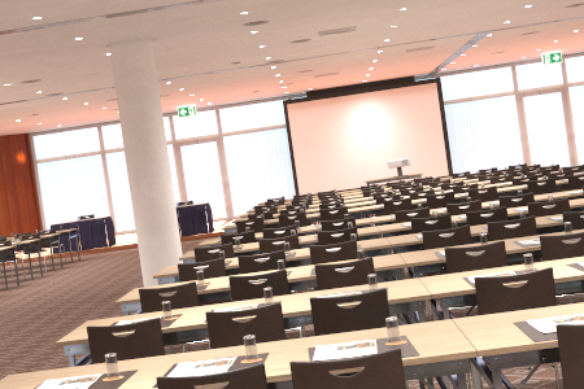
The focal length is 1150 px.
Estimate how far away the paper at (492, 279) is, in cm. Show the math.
Opposite edges: (468, 281), (522, 279)
Physical span ≈ 33.4 cm
Apparent span = √((522 - 468)² + (281 - 279)²) = 54 px
Distance = focal length × physical span / apparent span = 1150 × 33.4 / 54 = 711.3 cm
